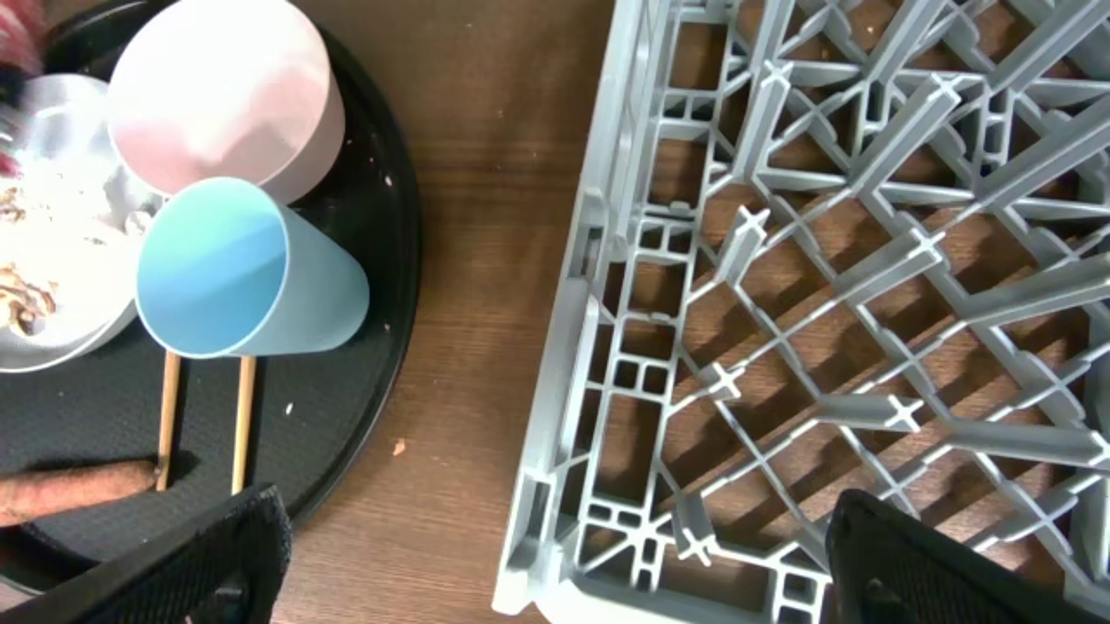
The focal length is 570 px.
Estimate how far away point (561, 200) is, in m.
0.30
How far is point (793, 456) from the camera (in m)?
0.26
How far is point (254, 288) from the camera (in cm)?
28.8
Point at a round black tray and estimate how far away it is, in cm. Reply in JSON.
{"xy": [78, 408], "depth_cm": 33.4}
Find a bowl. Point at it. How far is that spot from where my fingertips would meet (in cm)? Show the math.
Where the fingertips would meet: pixel (548, 517), depth ≈ 9.5 cm
Bowl: pixel (226, 104), depth ≈ 33.3 cm
Ahead = object depth − fingertip depth = 33.3 − 9.5 = 23.8 cm
Right of the fingertips ≈ -19.3 cm
Down from the fingertips ≈ -15.8 cm
Distance = √(ahead² + right² + down²) = √(23.8² + (-19.3)² + (-15.8)²) = 34.5 cm
